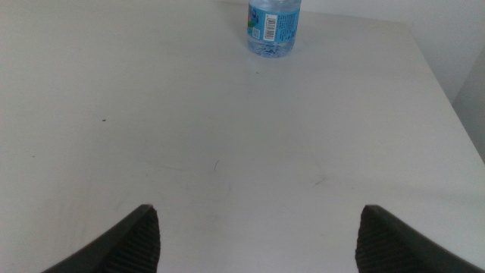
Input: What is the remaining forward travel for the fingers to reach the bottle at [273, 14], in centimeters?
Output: Around 36 cm
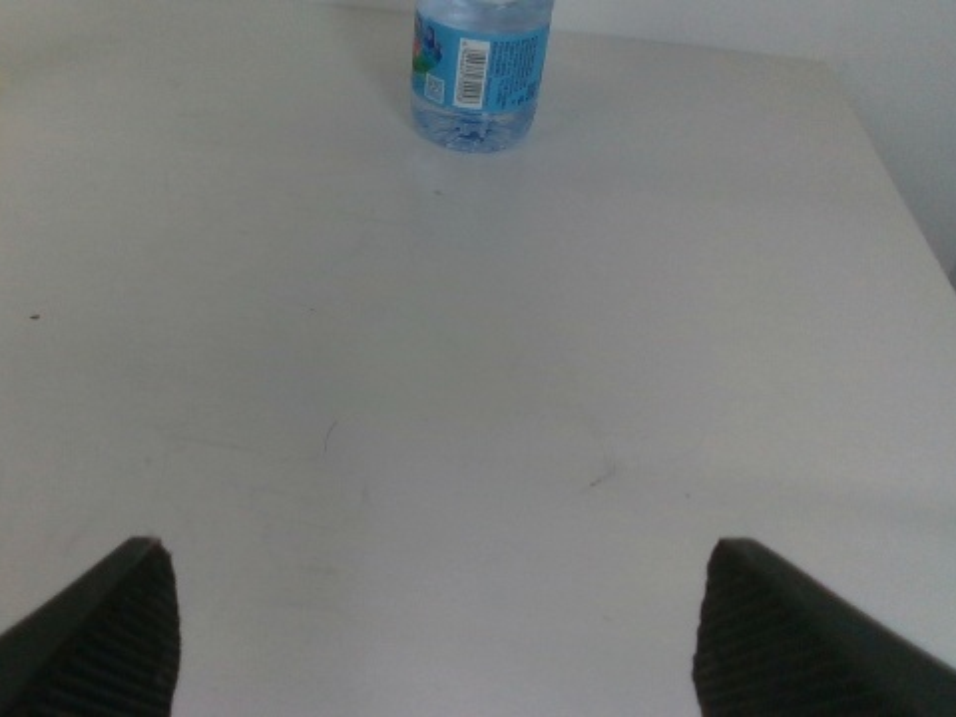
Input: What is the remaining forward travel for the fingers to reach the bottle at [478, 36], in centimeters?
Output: Around 36 cm
